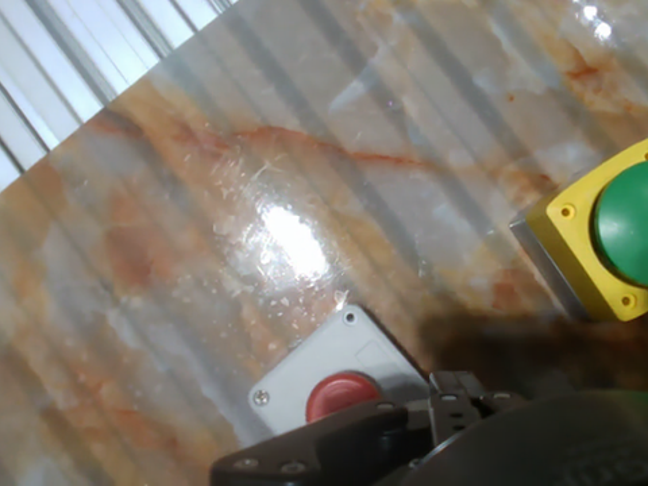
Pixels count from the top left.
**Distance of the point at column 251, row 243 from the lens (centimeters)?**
37.3 centimeters

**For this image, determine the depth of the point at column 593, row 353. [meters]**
0.362 meters

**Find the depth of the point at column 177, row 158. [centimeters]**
37.8 centimeters

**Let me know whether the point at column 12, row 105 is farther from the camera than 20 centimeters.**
Yep

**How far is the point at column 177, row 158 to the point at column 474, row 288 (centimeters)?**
19.8 centimeters

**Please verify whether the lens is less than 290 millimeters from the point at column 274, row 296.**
Nope

